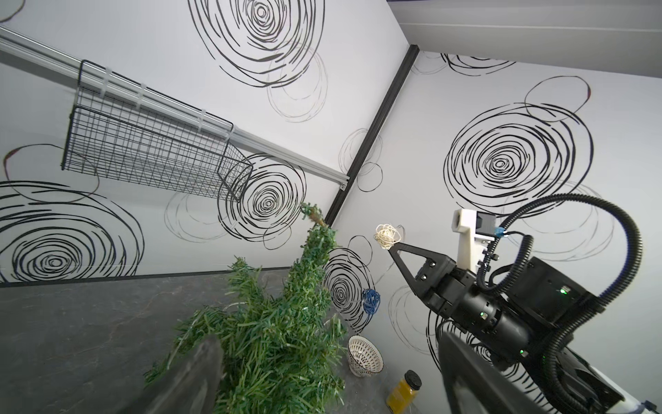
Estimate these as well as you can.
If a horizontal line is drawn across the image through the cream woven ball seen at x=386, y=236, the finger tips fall below it.
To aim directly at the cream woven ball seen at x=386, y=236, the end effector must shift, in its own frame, down.
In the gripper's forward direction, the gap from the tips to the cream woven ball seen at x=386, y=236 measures 219 mm.
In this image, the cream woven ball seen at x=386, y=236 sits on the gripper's right.
